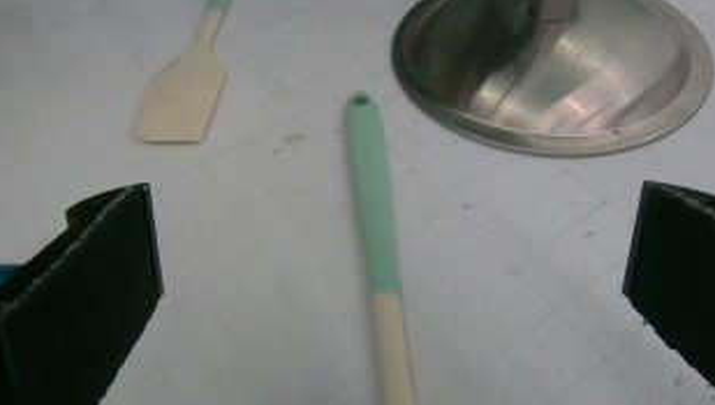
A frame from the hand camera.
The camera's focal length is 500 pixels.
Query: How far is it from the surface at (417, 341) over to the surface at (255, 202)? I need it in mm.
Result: approx 87 millimeters
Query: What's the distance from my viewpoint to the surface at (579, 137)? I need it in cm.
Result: It's about 20.9 centimeters away.
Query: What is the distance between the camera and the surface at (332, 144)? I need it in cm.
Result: About 22.4 centimeters.
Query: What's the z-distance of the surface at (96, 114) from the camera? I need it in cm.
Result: Maybe 25.2 centimeters.
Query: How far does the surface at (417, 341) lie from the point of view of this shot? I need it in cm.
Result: Roughly 16.6 centimeters from the viewpoint.
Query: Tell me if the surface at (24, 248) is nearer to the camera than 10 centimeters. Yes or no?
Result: No.
